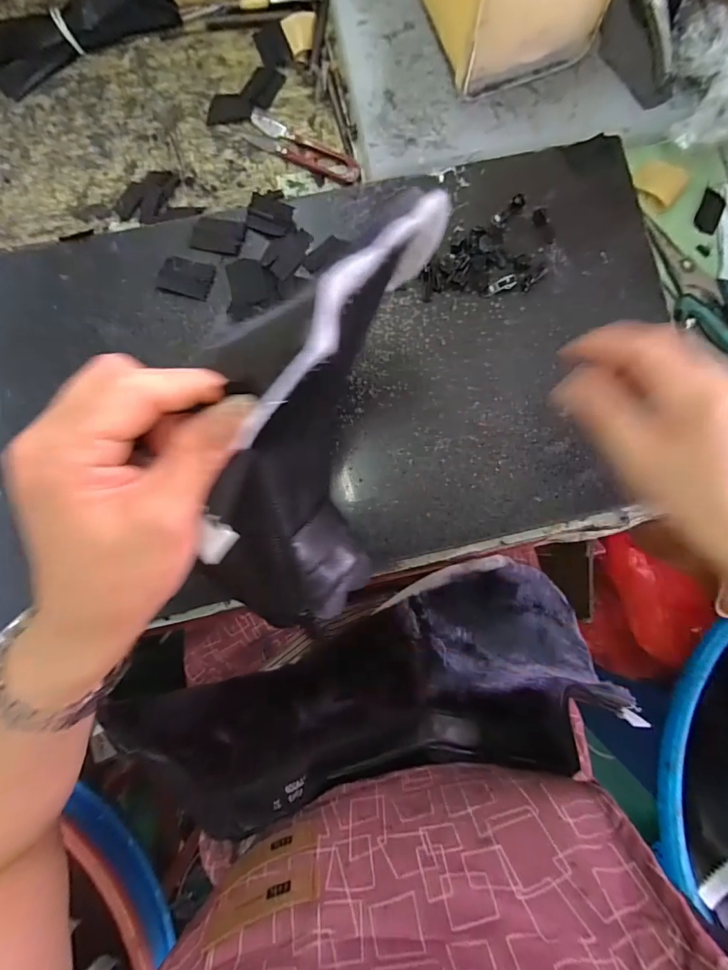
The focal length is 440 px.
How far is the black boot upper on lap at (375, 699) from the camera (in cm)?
36.9
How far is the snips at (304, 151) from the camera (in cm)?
38.9
